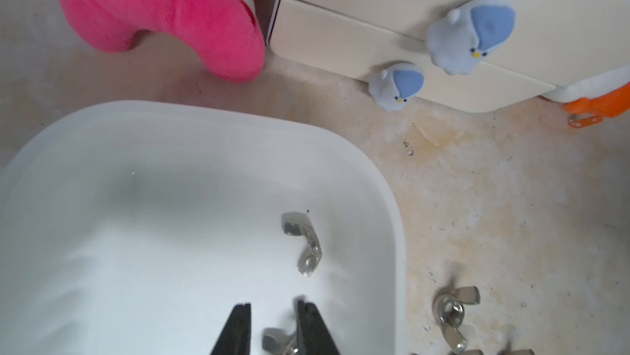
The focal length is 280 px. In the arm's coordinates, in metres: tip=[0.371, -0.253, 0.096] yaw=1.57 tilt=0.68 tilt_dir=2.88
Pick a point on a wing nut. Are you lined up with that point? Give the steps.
Wing nut: pixel (274, 341)
Going straight down, the gripper lands at: (255, 272)
Error right in the image ≈ 0.012 m
Error up in the image ≈ -0.038 m
Image right, in the arm's axes = (cos(yaw), sin(yaw)) = (cos(1.57), sin(1.57)) = (0.001, 1.000)
Image up, in the arm's axes = (-sin(yaw), cos(yaw)) = (-1.000, 0.001)
Move = error right * image right + error up * image up = 0.012 * (0.001, 1.000) + (-0.038) * (-1.000, 0.001) = (0.038, 0.012) m
New position = tip + move = (0.371, -0.253) + (0.038, 0.012) = (0.409, -0.241) m
Distance to move = sqrt(0.038^2 + 0.012^2) = 0.040 m
Lined up (within 0.02 m)? 0.040 >= 0.02, so no
